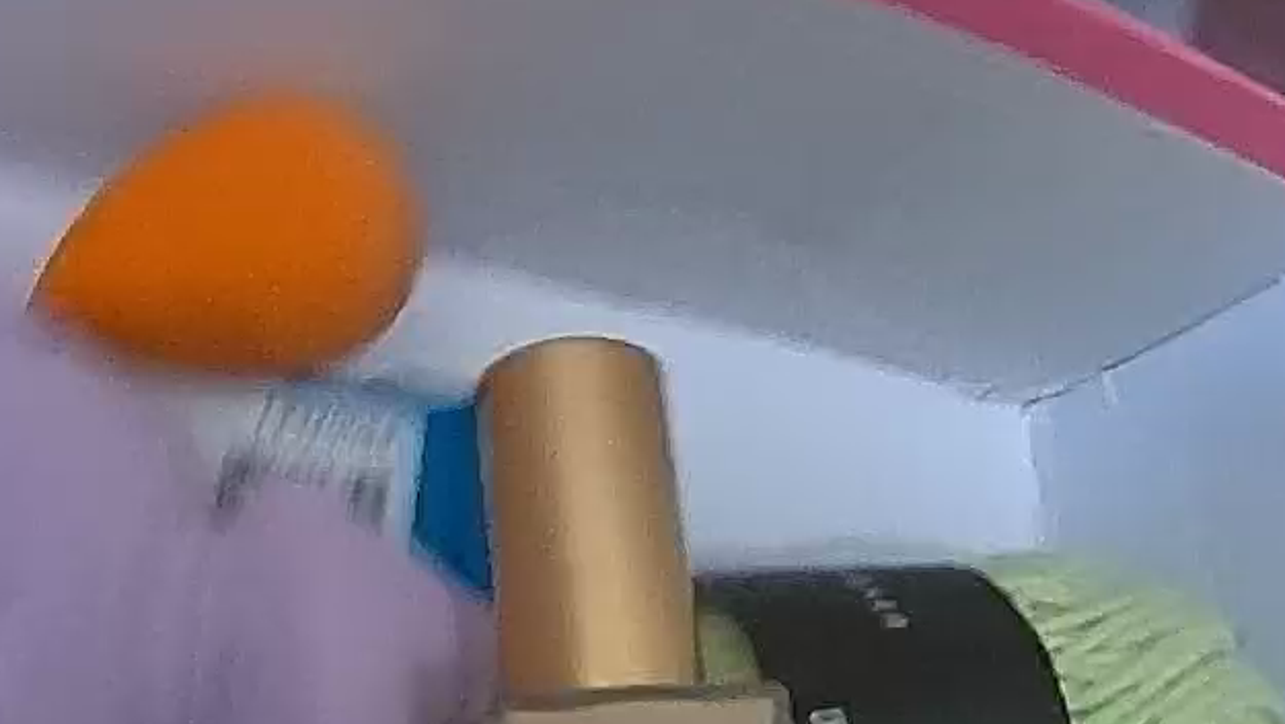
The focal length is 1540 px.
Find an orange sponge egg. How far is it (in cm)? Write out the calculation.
Location: (266, 237)
Edges: (182, 366), (315, 100)
Span in pixels = sqrt((315 - 182)**2 + (366 - 100)**2) = 297 px
Physical span ~ 4.0 cm
Depth = focal length * physical span / span in pixels = 1540 * 4.0 / 297 = 20.7 cm
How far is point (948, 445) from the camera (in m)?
0.288
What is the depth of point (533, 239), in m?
0.240
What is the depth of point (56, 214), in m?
0.217
